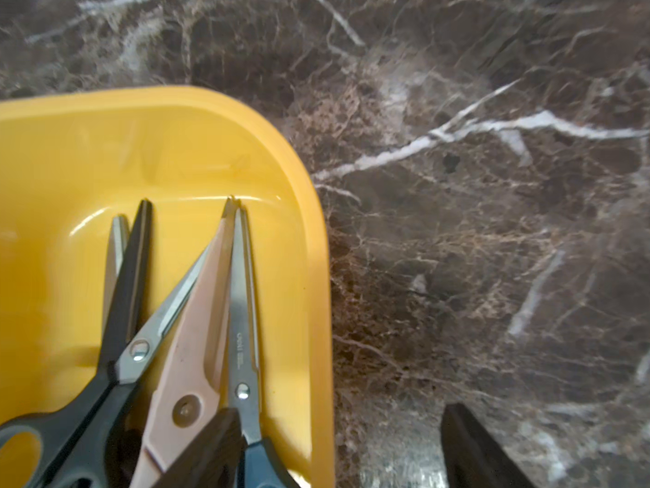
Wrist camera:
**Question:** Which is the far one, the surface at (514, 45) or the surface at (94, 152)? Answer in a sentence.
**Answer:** Between the surface at (514, 45) and the surface at (94, 152), the more distant from the lens is the surface at (514, 45).

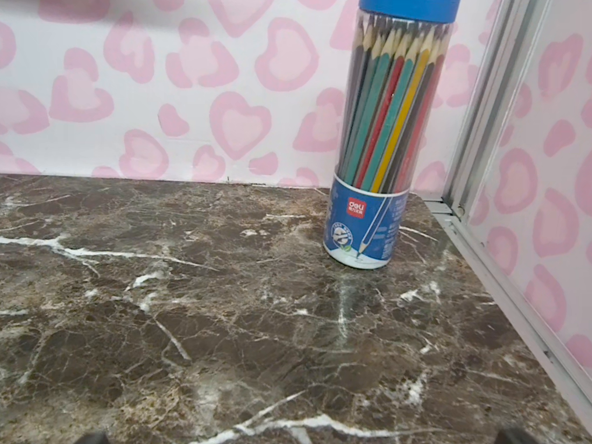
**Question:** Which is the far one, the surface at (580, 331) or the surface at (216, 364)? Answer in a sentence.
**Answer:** Between the surface at (580, 331) and the surface at (216, 364), the more distant from the lens is the surface at (580, 331).

